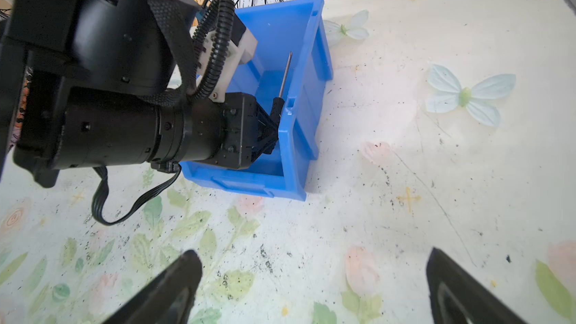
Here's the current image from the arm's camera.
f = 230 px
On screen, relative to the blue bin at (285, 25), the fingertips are lower.
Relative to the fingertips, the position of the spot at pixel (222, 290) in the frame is lower.
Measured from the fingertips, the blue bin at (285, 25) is 323 mm away.
